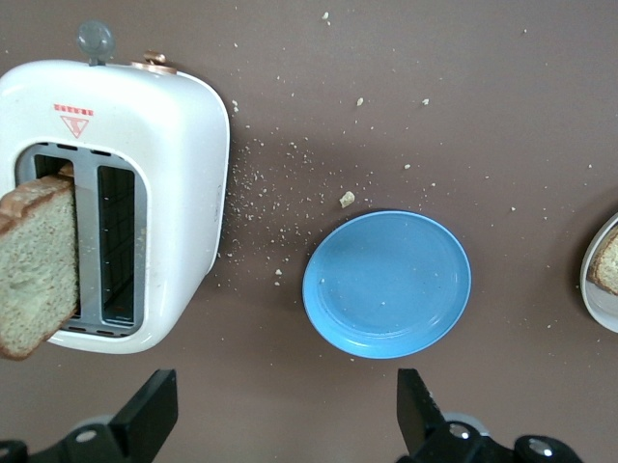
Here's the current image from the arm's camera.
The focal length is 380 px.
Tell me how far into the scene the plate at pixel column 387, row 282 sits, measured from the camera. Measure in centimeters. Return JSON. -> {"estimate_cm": 45.7}
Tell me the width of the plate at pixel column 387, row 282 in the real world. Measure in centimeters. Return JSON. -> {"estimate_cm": 19.6}
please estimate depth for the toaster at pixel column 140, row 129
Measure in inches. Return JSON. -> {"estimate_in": 9.4}
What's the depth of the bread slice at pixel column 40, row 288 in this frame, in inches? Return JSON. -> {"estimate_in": 9.7}
